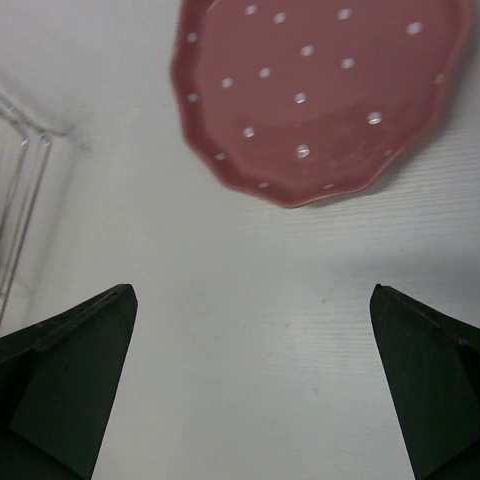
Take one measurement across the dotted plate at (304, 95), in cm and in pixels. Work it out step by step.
True span ≈ 18.1 cm
Opposite edges: (179, 103), (445, 103)
Apparent span = 445 − 179 = 266 px
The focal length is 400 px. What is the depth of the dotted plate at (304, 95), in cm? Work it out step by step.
Depth = focal length × true span ÷ apparent span = 400 × 18.1 ÷ 266 = 27.2 cm
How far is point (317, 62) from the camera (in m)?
0.249
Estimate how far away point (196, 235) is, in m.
0.321
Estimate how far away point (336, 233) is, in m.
0.262
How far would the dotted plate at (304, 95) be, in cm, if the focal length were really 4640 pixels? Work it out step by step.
Depth = focal length × true span ÷ apparent span = 4640 × 18.1 ÷ 266 = 315.7 cm
